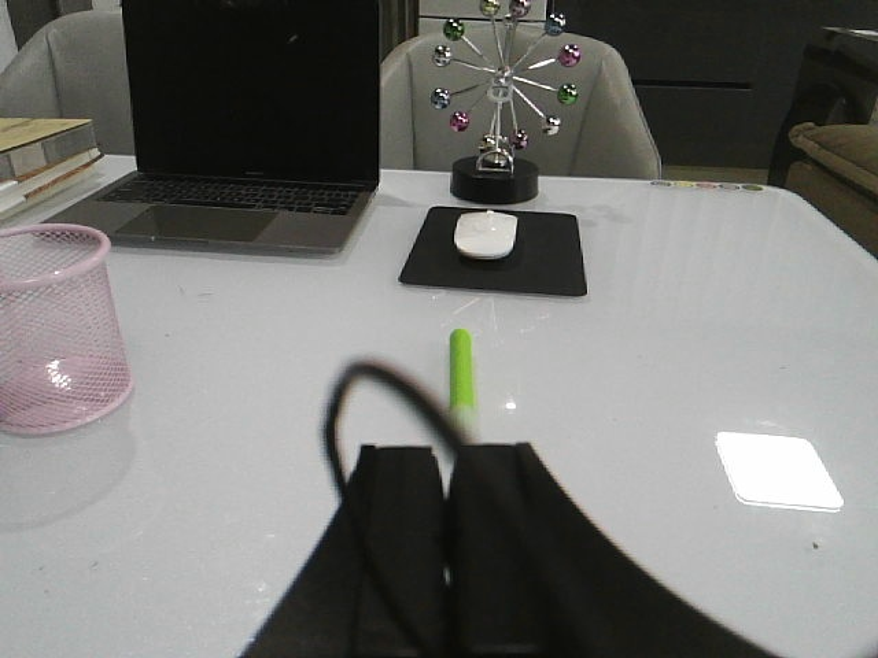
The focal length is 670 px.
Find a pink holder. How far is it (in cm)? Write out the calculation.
Pixel: (65, 376)
Edge pixels: (66, 225), (66, 428)
Span in pixels = 428 - 225 = 203 px
Real span ≈ 12.6 cm
Depth = focal length · real span / span in pixels = 670 · 12.6 / 203 = 41.6 cm
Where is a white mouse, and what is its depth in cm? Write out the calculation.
Pixel: (486, 232)
Edge pixels: (454, 234), (515, 234)
Span in pixels = 515 - 454 = 61 px
Real span ≈ 5.7 cm
Depth = focal length · real span / span in pixels = 670 · 5.7 / 61 = 62.6 cm
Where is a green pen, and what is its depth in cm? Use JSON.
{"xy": [461, 342], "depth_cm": 47.3}
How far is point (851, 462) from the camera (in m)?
0.391
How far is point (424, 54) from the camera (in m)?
1.007
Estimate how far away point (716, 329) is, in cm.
52.8
